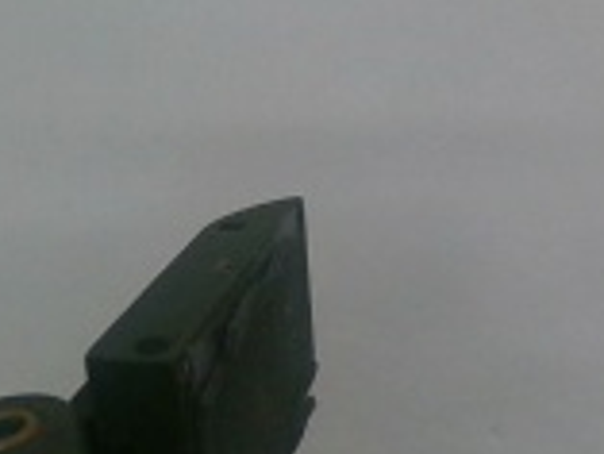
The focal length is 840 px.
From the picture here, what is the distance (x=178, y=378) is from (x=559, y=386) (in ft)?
0.316

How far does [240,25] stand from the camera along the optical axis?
20.1 cm

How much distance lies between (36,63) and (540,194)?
11.1 cm

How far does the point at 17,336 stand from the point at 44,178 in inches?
1.36

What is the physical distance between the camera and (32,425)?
73 mm

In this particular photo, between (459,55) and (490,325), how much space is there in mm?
72

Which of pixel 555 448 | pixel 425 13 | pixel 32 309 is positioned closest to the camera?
pixel 555 448

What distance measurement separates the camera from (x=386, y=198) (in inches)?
6.75

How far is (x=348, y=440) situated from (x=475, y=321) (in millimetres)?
33

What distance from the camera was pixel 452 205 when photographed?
0.557 ft

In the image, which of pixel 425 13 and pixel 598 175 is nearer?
pixel 598 175

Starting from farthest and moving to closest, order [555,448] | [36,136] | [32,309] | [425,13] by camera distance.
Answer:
[425,13] > [36,136] > [32,309] > [555,448]

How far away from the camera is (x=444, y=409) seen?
0.144 meters

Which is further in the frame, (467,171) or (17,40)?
(17,40)

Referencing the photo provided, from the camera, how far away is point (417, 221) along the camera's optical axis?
0.550ft

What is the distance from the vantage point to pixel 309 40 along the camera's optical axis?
0.198 m

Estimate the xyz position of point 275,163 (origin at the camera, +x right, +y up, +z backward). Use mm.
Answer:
(-5, 13, -177)

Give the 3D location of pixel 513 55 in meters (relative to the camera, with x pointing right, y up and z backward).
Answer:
(0.050, 0.041, -0.195)

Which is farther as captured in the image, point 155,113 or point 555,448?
point 155,113

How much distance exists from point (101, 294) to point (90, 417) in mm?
89

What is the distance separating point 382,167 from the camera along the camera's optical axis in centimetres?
17.6

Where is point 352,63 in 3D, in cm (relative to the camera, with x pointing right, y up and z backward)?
(1.2, 3.7, -19.4)

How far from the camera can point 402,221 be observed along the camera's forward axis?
168 millimetres
